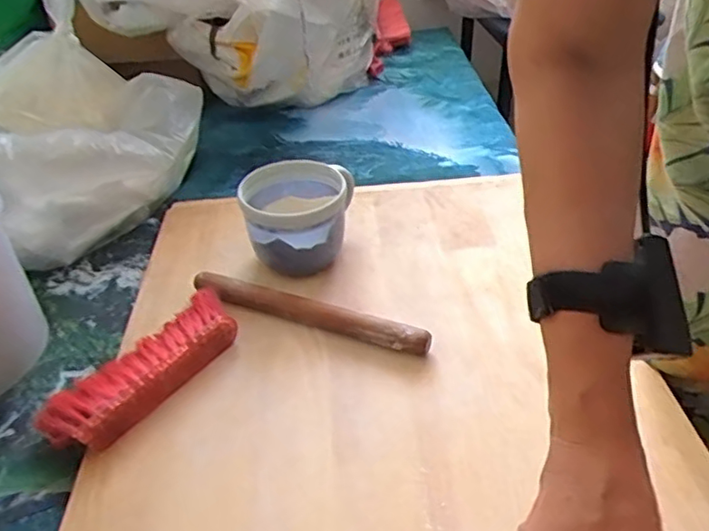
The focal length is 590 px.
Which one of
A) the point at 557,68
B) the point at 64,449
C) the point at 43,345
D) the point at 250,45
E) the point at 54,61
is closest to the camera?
the point at 557,68

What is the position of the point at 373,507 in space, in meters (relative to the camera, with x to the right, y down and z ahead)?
(0.014, 0.187, 0.453)

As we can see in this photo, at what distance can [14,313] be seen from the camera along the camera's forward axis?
1.936 feet

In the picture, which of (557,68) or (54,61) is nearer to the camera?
(557,68)

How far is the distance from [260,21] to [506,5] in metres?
0.702

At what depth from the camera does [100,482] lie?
475mm

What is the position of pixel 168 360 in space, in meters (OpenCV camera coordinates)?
(-0.171, 0.087, 0.537)

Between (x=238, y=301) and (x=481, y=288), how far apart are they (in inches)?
10.34

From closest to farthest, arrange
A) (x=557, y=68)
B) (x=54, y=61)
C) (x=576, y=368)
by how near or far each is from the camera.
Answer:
(x=576, y=368)
(x=557, y=68)
(x=54, y=61)

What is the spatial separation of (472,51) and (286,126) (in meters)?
0.798

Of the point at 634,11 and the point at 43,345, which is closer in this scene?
the point at 634,11

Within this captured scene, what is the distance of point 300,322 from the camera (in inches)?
23.70

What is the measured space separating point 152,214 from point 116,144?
4.59 inches

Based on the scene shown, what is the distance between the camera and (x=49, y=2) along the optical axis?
75.9 centimetres

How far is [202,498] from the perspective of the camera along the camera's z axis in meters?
0.468

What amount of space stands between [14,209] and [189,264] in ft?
0.666

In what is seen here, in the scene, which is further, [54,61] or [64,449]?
[54,61]

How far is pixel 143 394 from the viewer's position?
0.521 metres

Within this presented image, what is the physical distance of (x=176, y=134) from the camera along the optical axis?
0.770 m

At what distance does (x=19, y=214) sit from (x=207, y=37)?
407 mm

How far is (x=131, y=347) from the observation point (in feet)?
1.887

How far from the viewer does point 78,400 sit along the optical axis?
513 millimetres

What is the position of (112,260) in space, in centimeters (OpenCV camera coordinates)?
(-29.8, -0.6, 72.4)
